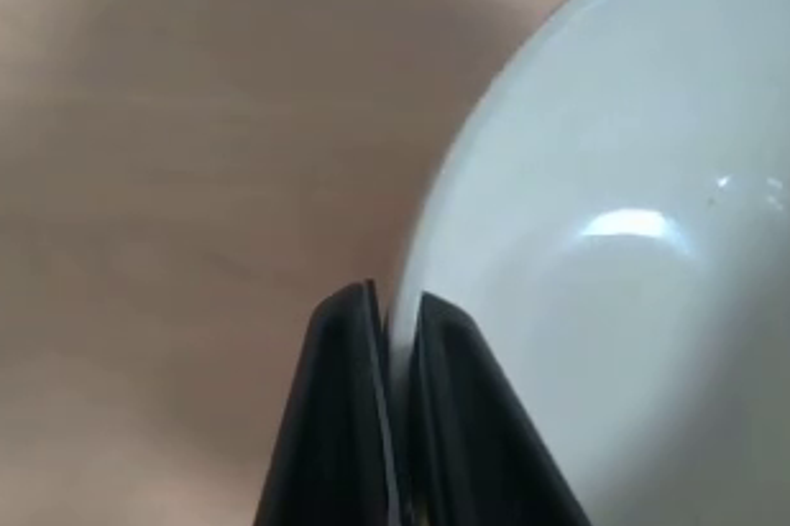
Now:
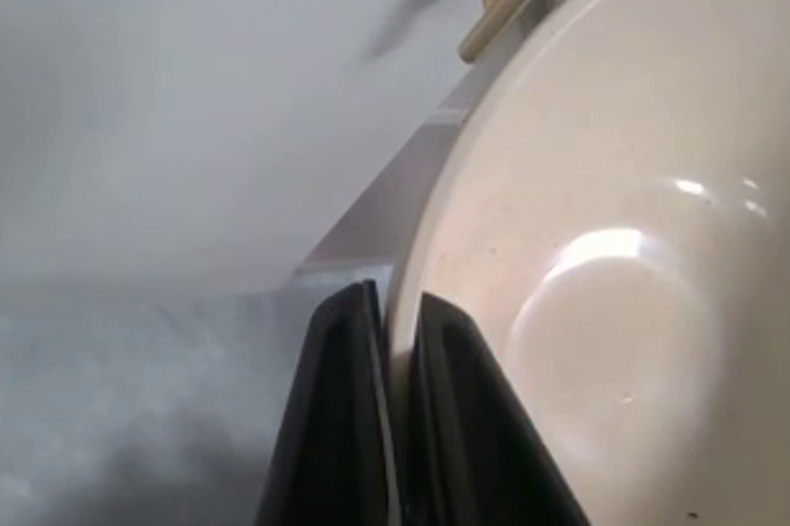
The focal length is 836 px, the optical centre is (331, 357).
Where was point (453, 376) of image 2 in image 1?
on the gripper
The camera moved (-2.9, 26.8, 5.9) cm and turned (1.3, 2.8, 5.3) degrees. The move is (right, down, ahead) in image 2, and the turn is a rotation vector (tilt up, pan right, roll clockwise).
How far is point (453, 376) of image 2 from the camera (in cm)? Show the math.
Match in image 1: it moves with the camera, so can't triangulate
Depth ≈ 9.6 cm
